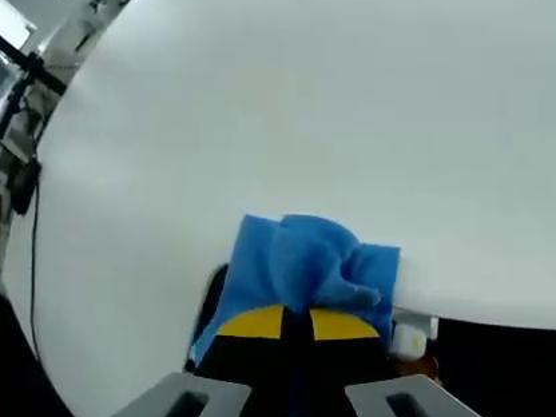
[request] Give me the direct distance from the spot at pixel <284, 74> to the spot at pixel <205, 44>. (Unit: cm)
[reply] Approximately 11.8 cm.
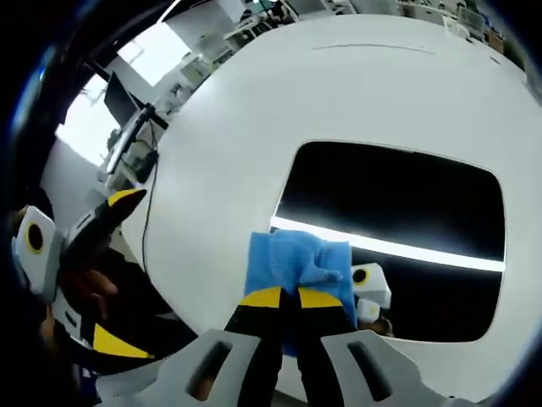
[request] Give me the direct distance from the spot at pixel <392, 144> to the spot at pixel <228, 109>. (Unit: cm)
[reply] Approximately 29.7 cm.
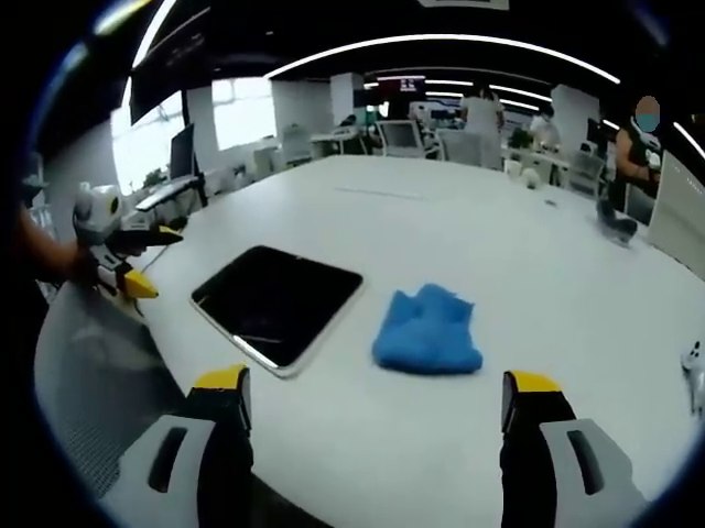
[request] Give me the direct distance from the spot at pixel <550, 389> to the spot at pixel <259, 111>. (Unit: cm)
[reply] Approximately 619.5 cm.
